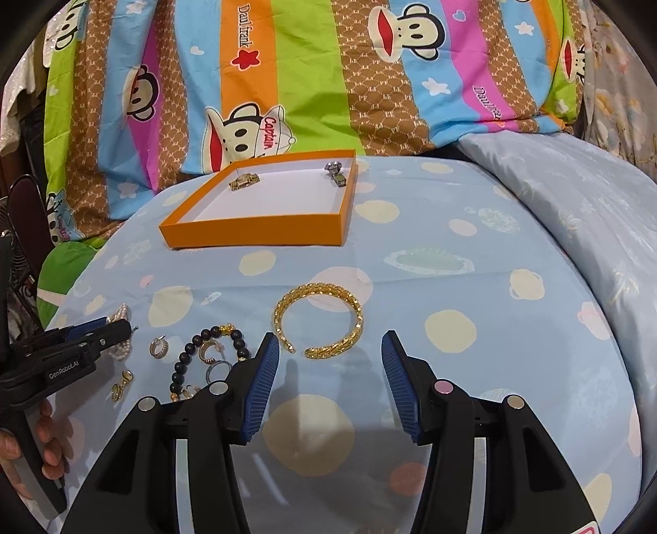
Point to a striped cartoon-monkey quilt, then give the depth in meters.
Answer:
(312, 82), 0.423 meters

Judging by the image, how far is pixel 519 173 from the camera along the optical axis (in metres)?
0.249

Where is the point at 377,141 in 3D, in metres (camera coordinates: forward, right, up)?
(0.450, 0.095, 0.269)

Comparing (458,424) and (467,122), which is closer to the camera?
(458,424)

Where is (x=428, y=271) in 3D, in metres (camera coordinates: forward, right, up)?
(0.189, 0.077, 0.004)

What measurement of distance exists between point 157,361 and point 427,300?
0.206 metres

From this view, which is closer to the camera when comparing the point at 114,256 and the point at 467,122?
the point at 114,256

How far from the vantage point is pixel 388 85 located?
1.350ft

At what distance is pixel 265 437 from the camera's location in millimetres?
114

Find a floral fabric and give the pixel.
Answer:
(616, 82)

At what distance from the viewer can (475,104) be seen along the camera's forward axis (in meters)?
0.406

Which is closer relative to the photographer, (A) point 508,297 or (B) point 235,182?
(A) point 508,297

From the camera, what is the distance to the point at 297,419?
0.396ft

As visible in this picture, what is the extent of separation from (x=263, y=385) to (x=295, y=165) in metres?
0.357

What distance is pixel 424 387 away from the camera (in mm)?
76

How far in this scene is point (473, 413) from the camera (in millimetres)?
60

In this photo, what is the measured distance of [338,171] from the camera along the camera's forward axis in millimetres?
332

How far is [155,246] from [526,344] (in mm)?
397

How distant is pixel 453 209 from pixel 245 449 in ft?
0.935
